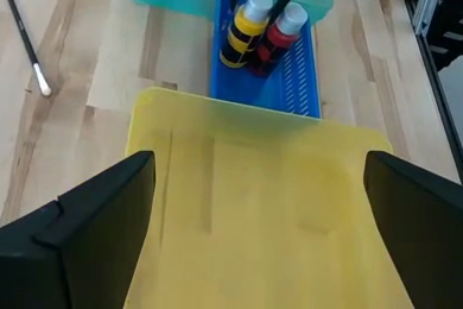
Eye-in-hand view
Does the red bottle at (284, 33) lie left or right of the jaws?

Right.

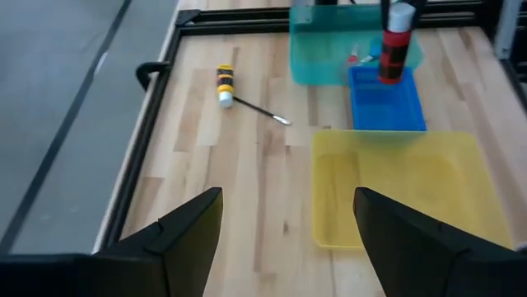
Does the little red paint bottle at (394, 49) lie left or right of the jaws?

Right.

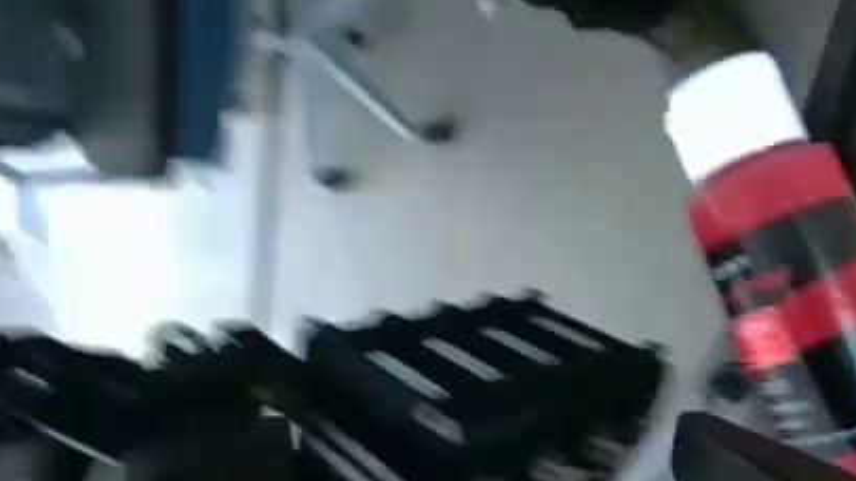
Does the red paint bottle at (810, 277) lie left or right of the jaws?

Right.

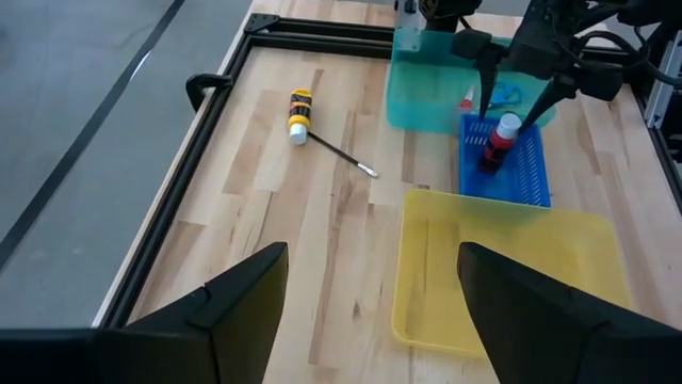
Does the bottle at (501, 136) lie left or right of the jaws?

Right.

